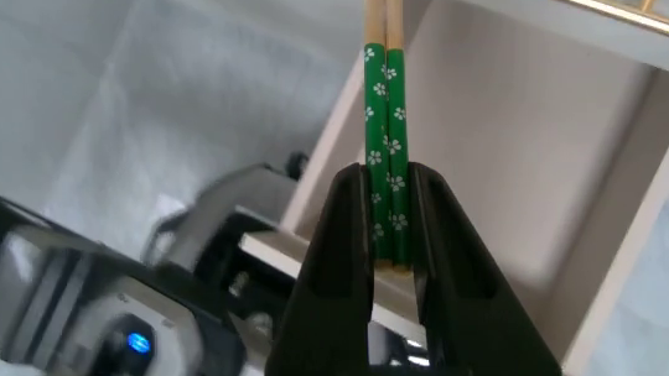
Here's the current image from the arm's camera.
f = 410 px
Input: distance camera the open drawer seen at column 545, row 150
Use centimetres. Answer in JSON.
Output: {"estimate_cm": 56.7}
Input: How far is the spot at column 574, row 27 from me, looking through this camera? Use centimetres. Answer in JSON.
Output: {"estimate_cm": 39.5}
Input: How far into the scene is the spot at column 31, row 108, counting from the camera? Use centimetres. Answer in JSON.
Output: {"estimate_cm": 109.7}
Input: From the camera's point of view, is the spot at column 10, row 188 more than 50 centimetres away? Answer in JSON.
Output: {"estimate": true}
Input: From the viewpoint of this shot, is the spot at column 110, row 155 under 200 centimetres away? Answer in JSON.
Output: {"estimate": true}
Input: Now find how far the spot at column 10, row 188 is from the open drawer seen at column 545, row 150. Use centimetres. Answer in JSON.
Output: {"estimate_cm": 132.9}
